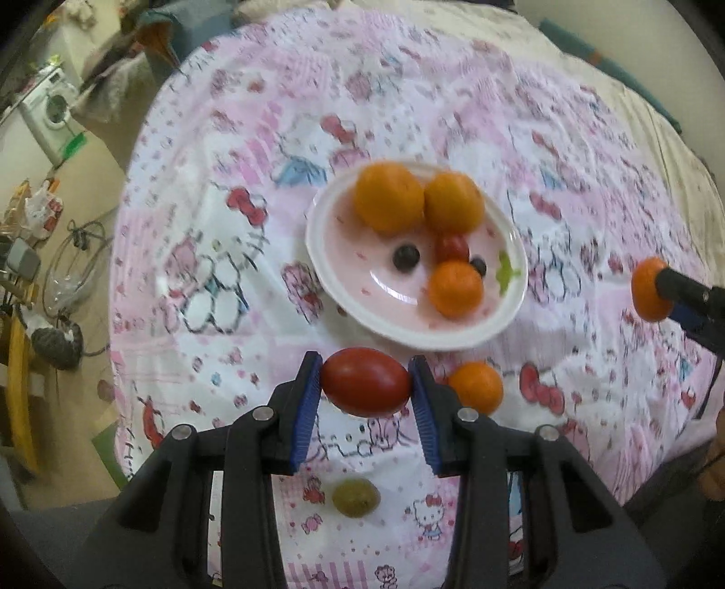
**Question:** Need the closer of the spot at pixel (357, 335) and the spot at pixel (241, 394) to the camera.
**Answer:** Looking at the spot at pixel (357, 335) and the spot at pixel (241, 394), the camera sits closer to the spot at pixel (241, 394).

**Question:** Tell me the distance from the camera to the spot at pixel (285, 70).
**Answer:** The distance from the camera to the spot at pixel (285, 70) is 323 mm.

**Question:** Check: the spot at pixel (195, 245) nearer than 100 mm to camera? True or false?
**Answer:** False.

